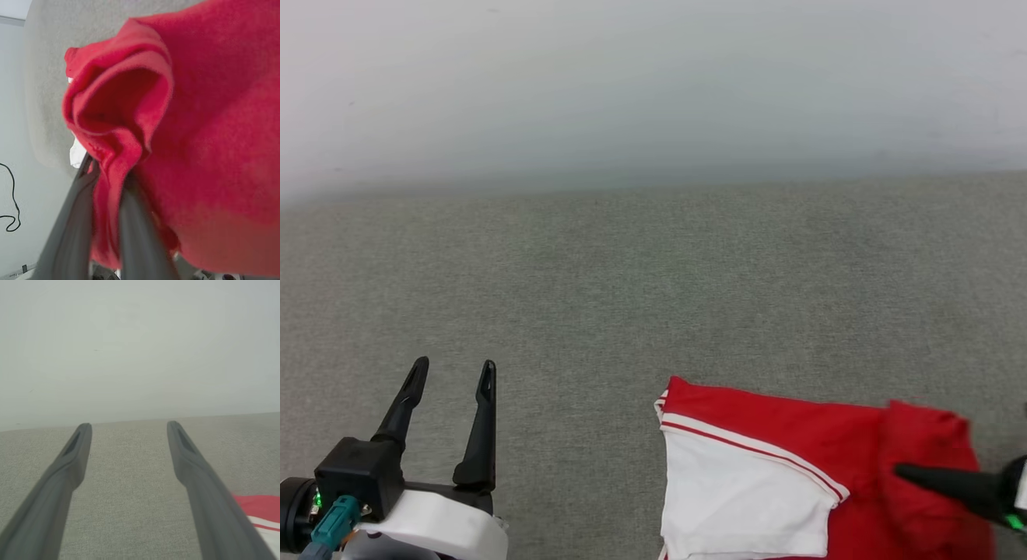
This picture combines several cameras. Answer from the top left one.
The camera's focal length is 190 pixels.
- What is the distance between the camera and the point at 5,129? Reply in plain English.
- It's roughly 72.6 cm from the lens.
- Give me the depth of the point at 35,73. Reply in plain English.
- Approximately 42.0 cm.
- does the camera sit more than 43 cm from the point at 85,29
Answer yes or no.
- No.
